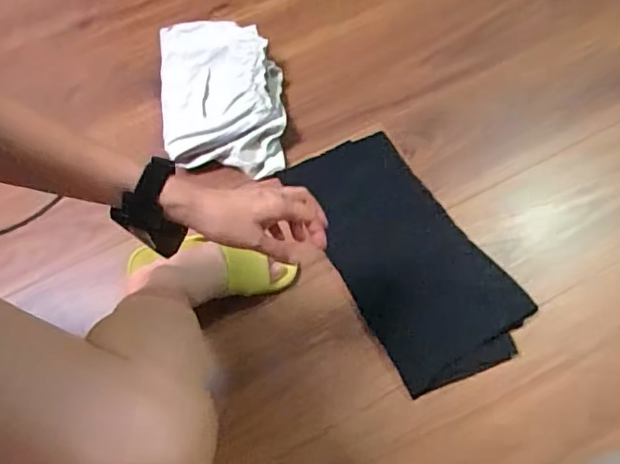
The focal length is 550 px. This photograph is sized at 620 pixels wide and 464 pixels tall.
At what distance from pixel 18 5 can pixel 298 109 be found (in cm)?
55.0

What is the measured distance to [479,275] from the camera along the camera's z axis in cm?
81.7

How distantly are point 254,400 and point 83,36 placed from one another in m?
0.74

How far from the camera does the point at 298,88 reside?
38.36 inches

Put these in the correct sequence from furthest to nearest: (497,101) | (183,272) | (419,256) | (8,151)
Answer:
(497,101) > (419,256) > (183,272) > (8,151)

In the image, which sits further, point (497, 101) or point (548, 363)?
point (497, 101)

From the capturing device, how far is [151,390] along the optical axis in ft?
1.17

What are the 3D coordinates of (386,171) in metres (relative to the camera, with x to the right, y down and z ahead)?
(0.126, -0.101, 0.912)

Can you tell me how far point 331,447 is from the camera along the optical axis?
0.73 meters

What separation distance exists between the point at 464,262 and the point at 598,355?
22.3 centimetres

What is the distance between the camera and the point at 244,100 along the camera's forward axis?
89.5cm

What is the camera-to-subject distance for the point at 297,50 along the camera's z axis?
1.02 metres

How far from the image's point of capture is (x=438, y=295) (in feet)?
2.68

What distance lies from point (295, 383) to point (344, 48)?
610mm

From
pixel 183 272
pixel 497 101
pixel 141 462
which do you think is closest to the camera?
pixel 141 462

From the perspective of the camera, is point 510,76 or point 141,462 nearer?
point 141,462

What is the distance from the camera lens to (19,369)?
0.38m

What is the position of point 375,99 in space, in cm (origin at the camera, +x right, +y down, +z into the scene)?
(11.5, -23.4, 97.1)

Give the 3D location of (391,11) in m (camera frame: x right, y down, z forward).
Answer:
(0.155, -0.422, 1.056)

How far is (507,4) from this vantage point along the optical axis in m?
1.04

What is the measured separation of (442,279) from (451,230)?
0.09m

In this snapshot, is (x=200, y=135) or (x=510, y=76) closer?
(x=200, y=135)

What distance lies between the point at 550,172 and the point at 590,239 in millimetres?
128
